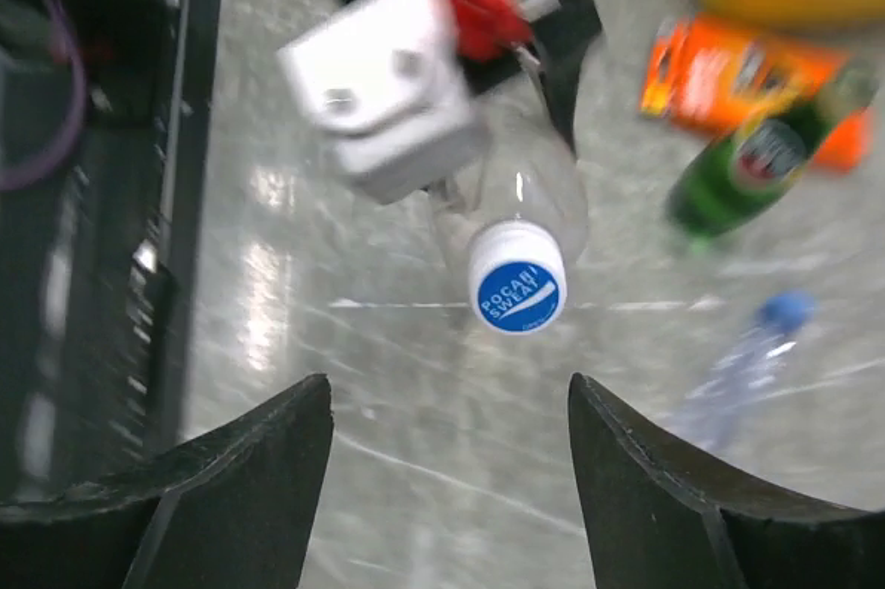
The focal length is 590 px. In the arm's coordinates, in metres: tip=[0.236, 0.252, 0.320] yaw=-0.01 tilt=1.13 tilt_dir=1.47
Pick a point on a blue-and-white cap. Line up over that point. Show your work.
Blue-and-white cap: pixel (517, 295)
Going straight down, the gripper lands at: (386, 437)
Error right in the image ≈ 0.022 m
Error up in the image ≈ 0.029 m
Image right, in the arm's axes = (cos(yaw), sin(yaw)) = (cos(-0.01), sin(-0.01)) = (1.000, -0.010)
Image up, in the arm's axes = (-sin(yaw), cos(yaw)) = (0.010, 1.000)
Move = error right * image right + error up * image up = 0.022 * (1.000, -0.010) + 0.029 * (0.010, 1.000) = (0.022, 0.029) m
Goal = tip + move = (0.236, 0.252) + (0.022, 0.029) = (0.258, 0.281) m
Length of the move = sqrt(0.022^2 + 0.029^2) = 0.036 m
Lined up already (within 0.02 m)? 0.036 >= 0.02, so no
